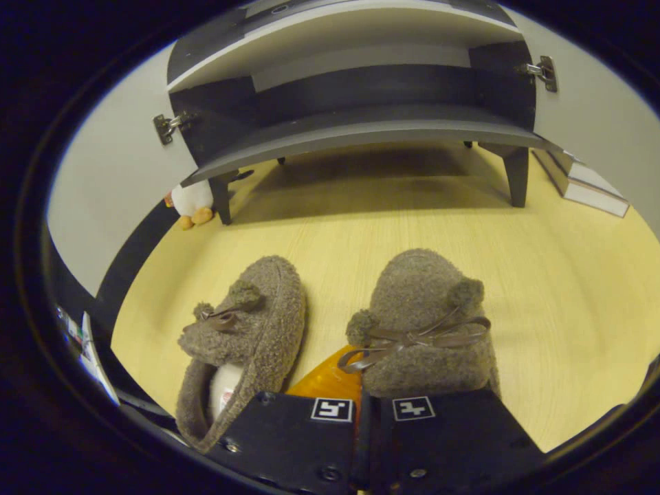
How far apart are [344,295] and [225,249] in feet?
0.696

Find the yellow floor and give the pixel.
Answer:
(584, 275)

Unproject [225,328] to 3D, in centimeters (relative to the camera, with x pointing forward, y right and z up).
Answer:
(12.7, -7.3, -5.9)

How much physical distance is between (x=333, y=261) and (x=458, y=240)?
145mm

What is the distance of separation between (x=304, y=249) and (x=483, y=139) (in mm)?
244

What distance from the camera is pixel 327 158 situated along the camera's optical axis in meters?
0.464

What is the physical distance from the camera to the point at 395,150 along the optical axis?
0.419 metres

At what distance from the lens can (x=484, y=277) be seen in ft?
0.587

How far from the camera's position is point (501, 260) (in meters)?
0.184

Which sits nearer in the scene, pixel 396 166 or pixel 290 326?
pixel 290 326

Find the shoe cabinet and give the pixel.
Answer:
(356, 103)

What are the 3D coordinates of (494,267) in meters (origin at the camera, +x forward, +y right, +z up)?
(0.182, 0.169, -0.024)

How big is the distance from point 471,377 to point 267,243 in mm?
283

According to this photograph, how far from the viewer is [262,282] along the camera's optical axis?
0.176 meters

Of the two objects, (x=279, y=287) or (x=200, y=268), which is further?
(x=200, y=268)

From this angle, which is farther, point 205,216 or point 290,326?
point 205,216

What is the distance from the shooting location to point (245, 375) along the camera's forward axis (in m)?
0.112

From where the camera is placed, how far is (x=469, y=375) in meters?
0.070

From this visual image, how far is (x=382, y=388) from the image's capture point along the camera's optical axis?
0.261ft

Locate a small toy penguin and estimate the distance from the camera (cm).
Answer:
[191, 201], 38.3 cm
